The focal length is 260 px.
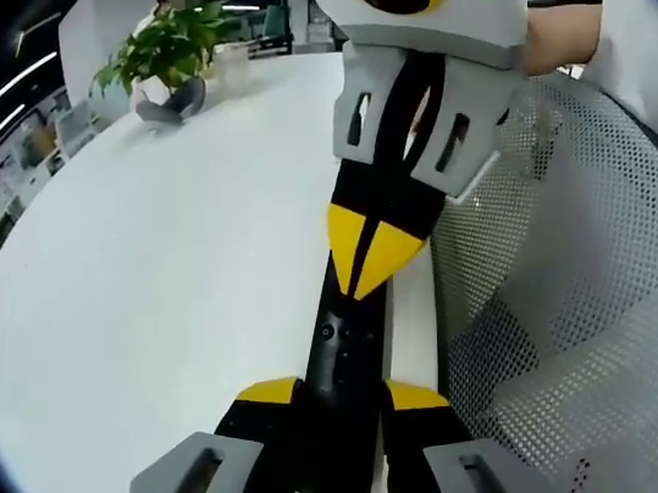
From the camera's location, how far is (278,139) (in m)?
0.32

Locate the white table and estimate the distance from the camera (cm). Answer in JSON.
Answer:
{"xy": [161, 280], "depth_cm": 17.8}

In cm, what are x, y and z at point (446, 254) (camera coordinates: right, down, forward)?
(9.9, 0.6, 20.3)

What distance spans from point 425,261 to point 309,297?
3.35 inches

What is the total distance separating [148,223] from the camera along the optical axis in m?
0.23

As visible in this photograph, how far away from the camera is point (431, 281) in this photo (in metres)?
0.16

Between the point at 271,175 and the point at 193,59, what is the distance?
43.9cm

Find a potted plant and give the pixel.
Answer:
(167, 53)

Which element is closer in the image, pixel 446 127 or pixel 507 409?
pixel 446 127

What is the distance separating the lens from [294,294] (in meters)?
0.17

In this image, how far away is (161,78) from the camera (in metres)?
0.41

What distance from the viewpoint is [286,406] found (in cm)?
8.2

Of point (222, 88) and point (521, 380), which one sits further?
point (222, 88)

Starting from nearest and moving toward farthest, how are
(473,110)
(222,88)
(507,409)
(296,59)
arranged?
(473,110) < (507,409) < (222,88) < (296,59)

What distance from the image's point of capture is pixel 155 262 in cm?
19.0

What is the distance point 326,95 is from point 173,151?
31.2 centimetres

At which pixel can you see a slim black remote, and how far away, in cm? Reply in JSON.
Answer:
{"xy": [338, 345], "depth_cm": 13.0}

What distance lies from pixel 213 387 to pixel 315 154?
0.26 meters

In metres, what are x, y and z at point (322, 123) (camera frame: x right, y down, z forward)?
(-0.011, -0.182, 0.353)

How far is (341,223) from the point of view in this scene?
12.7cm
